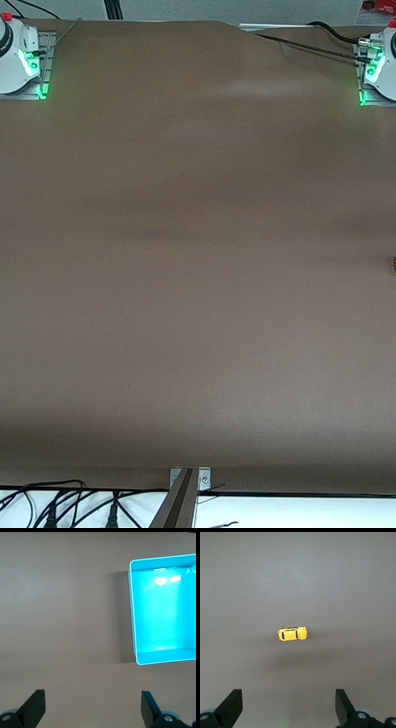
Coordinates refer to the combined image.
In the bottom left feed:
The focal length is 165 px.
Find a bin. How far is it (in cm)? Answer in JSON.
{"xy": [172, 616], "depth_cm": 60.3}
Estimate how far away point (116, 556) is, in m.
0.563
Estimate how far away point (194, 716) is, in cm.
67.4
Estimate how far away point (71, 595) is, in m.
0.585
